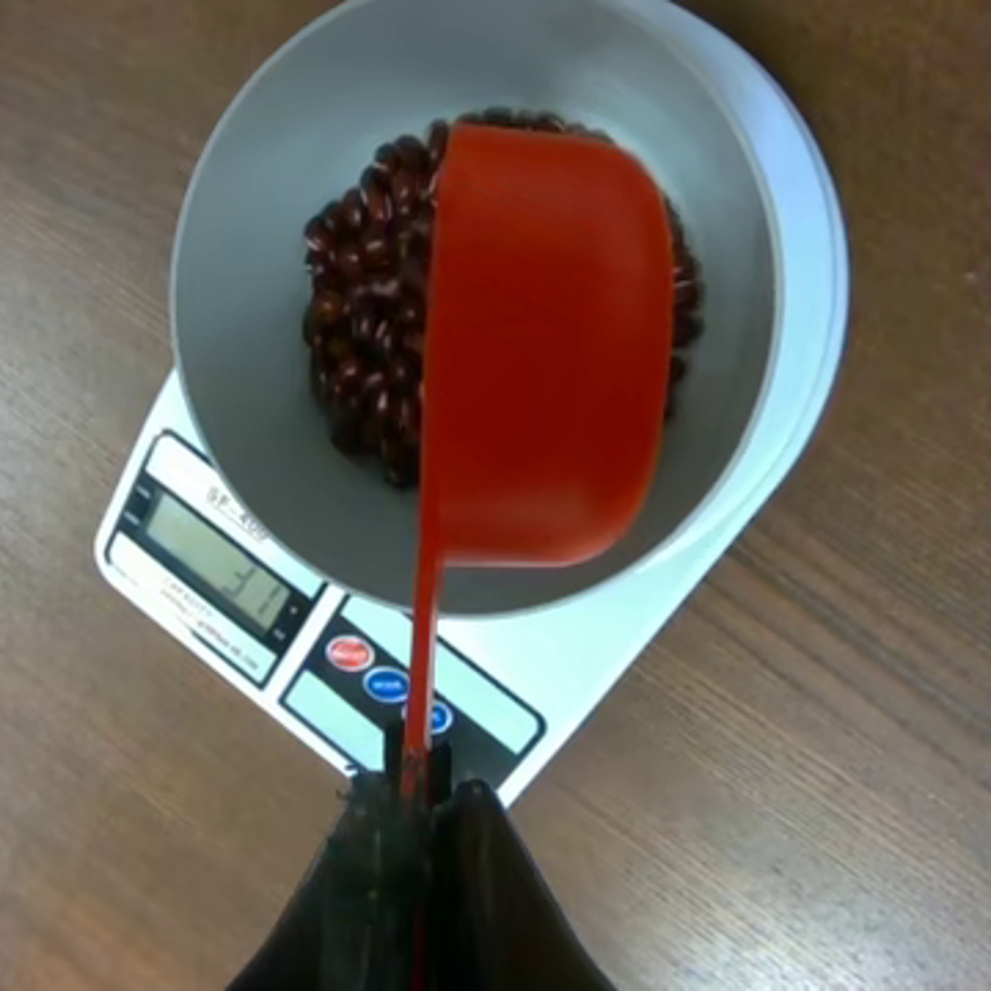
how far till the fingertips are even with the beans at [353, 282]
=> Roughly 13.8 centimetres.
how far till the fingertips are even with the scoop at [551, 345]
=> Roughly 2.5 centimetres.
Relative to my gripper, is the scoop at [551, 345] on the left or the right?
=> Right, no doubt.
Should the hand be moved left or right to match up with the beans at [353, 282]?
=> Going by the photo, left.
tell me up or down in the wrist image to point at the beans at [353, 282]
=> Needs to go up.
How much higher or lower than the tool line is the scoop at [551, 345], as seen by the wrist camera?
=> Offset is 4.5 centimetres up.
